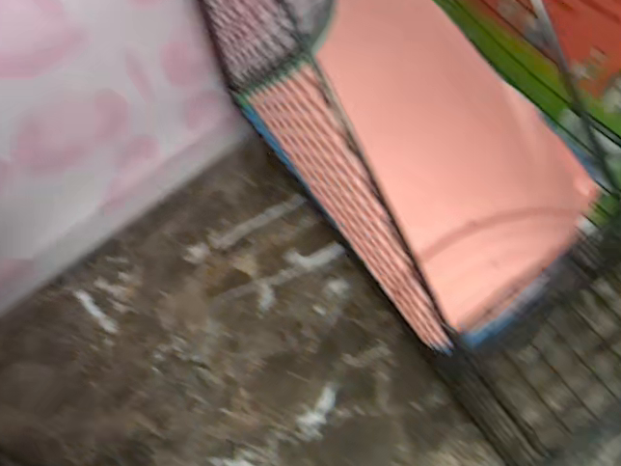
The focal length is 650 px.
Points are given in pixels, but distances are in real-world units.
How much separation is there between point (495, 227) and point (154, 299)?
0.673 ft

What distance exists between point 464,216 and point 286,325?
11.5 cm

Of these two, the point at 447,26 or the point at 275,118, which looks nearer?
the point at 447,26

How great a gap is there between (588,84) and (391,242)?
0.399ft

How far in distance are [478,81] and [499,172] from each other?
4.6 cm

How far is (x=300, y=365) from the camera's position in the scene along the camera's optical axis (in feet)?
1.181

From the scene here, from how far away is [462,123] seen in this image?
1.183 ft

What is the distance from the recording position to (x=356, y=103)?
0.411 meters

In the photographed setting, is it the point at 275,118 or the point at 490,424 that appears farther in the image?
the point at 275,118

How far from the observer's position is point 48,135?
1.310 feet

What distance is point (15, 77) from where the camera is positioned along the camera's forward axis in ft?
1.203

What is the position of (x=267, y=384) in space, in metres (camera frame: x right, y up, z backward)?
(-0.025, -0.080, -0.358)

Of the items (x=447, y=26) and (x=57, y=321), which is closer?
(x=447, y=26)

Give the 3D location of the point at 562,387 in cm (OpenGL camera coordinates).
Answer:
(12.6, -7.4, -32.7)

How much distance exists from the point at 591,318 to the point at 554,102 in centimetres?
10.8

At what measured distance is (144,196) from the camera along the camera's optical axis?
0.438 metres

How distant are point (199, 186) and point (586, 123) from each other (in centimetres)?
23.6

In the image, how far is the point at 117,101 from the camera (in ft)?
1.359

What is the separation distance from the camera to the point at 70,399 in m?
0.375

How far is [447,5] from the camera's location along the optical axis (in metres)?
0.392

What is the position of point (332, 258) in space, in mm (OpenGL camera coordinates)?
(12, -16, -389)
